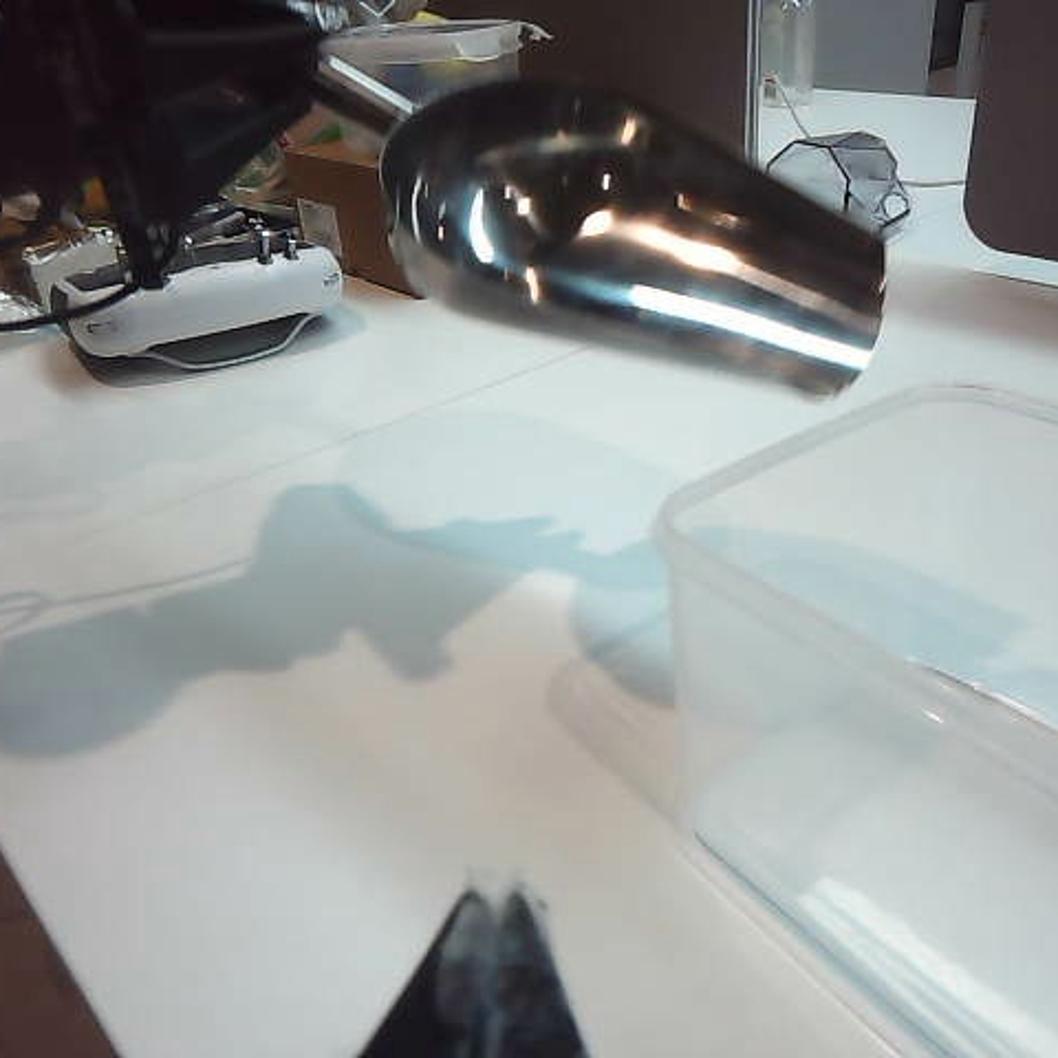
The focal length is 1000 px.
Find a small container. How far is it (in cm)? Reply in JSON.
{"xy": [973, 616], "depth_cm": 35.4}
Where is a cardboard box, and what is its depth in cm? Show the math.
Pixel: (336, 186)
Edges: (324, 144), (364, 279)
Size in the image = sqrt((364 - 324)**2 + (279 - 144)**2) = 141 px
Actual size ~ 10.8 cm
Depth = focal length * actual size / size in the image = 1000 * 10.8 / 141 = 76.6 cm
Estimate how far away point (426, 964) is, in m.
0.263
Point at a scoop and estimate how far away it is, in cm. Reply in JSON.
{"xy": [552, 208], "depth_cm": 26.7}
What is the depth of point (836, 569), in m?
0.315
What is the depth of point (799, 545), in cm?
29.6
